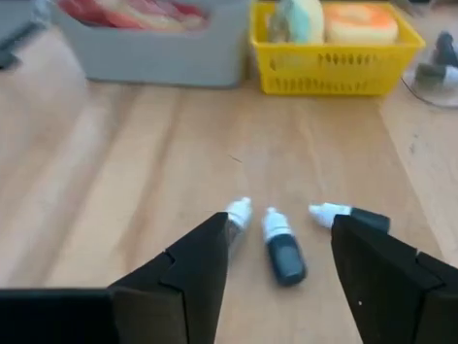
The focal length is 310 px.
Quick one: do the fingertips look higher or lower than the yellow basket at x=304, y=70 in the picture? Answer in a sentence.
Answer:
In the picture, the fingertips appear lower than the yellow basket at x=304, y=70.
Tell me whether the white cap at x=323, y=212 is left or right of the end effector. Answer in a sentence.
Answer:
With respect to the fingers, the white cap at x=323, y=212 is located on the right.
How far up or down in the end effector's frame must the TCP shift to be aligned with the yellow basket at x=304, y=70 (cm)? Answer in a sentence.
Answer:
The up/down offset of the yellow basket at x=304, y=70 from the tool axis, in gripper coordinates, is 4.1cm up.
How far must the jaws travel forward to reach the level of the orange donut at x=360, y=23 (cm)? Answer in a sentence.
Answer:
The axial distance from the jaws to the orange donut at x=360, y=23 is 22.1cm.
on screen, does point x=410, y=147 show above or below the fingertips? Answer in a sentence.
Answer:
In the picture, point x=410, y=147 is above the fingertips.
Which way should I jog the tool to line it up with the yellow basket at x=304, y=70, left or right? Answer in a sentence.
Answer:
With the gripper as reference, the yellow basket at x=304, y=70 sits to the right.
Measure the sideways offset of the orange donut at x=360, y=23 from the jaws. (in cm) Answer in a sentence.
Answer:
The arm's lateral step to align the jaws with the orange donut at x=360, y=23 is 9.2cm to the right.
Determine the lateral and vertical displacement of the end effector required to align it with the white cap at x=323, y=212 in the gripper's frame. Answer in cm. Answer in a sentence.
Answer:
The alignment correction needed for the white cap at x=323, y=212 in the gripper's own frame is 3.6cm to the right and 3.8cm down.
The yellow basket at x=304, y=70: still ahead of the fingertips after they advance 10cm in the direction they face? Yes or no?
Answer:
Yes.
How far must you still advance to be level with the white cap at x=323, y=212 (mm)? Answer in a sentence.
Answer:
Depth-wise, along the approach, the white cap at x=323, y=212 lies in front of the fingers by 80mm.
